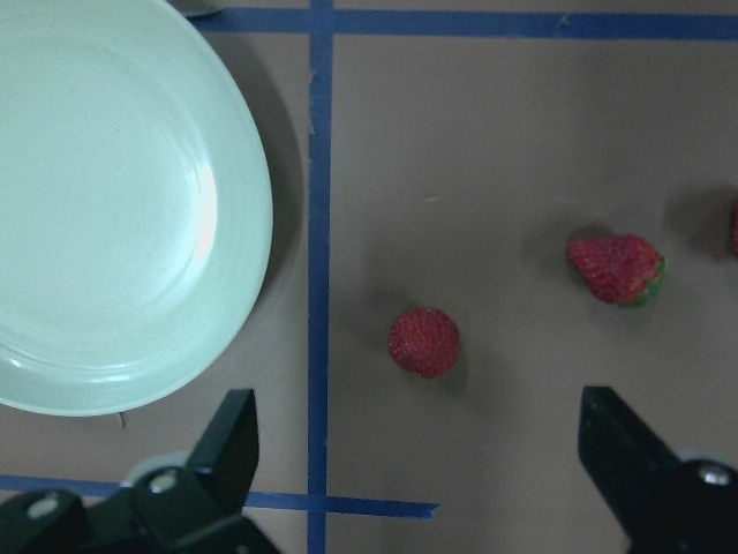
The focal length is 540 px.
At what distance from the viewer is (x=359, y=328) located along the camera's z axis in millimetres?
257

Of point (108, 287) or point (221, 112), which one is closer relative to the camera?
point (221, 112)

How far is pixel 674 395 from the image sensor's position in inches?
10.08

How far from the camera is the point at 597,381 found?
0.842ft

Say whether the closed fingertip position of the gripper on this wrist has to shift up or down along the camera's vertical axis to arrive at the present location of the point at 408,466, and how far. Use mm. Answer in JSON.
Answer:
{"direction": "down", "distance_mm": 59}

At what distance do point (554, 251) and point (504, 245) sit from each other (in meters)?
0.022

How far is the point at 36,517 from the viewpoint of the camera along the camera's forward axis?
0.090 meters

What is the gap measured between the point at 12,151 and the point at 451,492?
0.863ft

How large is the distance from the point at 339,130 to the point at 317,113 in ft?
0.039

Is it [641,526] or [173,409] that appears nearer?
[641,526]

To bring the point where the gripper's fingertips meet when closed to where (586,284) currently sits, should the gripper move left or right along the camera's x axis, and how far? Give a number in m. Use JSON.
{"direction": "right", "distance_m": 0.078}

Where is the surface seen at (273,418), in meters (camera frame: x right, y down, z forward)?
(-0.052, 0.072, 0.271)

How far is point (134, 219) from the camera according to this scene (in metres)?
0.244

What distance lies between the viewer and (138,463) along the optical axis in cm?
28.3

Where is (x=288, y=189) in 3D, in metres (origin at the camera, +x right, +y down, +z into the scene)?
(-0.040, -0.038, 0.241)

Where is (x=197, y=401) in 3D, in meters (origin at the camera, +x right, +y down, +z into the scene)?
(-0.091, 0.063, 0.271)

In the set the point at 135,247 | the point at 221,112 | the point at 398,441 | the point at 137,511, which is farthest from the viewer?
the point at 398,441

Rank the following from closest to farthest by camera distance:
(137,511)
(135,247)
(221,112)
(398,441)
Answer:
1. (137,511)
2. (221,112)
3. (135,247)
4. (398,441)

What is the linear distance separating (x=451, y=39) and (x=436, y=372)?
14.0cm

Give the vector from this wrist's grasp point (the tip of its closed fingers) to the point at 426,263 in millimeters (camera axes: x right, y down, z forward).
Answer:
(11, -44, 88)

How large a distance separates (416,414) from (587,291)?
0.100 m

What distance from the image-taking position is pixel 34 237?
24.8 centimetres

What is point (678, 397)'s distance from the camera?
25.6 cm

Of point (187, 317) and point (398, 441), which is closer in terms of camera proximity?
point (187, 317)

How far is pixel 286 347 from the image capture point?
0.856 ft

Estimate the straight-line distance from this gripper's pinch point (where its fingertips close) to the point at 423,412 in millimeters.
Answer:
111

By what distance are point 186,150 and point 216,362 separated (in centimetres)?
10.2
